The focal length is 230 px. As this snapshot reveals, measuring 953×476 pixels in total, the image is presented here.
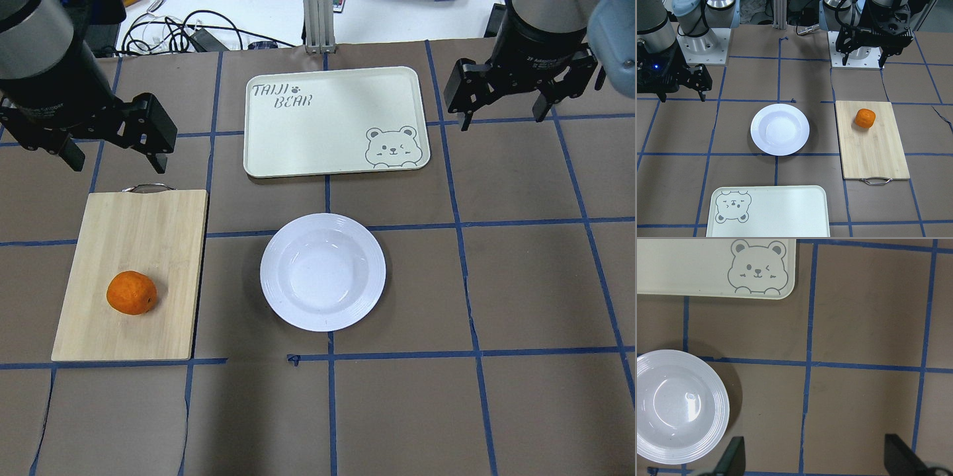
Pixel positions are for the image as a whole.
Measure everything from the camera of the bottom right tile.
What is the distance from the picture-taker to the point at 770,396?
469 millimetres

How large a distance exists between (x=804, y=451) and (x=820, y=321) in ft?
0.893

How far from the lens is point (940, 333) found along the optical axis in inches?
18.36

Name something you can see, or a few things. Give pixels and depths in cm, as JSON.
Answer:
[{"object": "white round plate", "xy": [679, 407], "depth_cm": 45.9}]

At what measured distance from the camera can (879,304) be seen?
0.457 metres

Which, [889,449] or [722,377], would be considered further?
[722,377]

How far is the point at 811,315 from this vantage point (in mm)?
455

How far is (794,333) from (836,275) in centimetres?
13.9

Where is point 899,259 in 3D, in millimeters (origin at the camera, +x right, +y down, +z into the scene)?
(203, -192, 449)

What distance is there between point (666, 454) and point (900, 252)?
605mm

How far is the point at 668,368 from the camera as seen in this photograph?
1.420 ft

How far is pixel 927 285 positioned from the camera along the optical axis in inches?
17.95

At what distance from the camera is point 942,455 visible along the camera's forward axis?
49.4cm

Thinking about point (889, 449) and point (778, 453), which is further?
point (778, 453)

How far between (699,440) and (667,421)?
7.9cm

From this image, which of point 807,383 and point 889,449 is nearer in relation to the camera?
point 889,449

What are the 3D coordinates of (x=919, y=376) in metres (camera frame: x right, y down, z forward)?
(0.255, 0.039, 0.474)

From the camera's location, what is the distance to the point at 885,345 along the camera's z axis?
1.528 ft
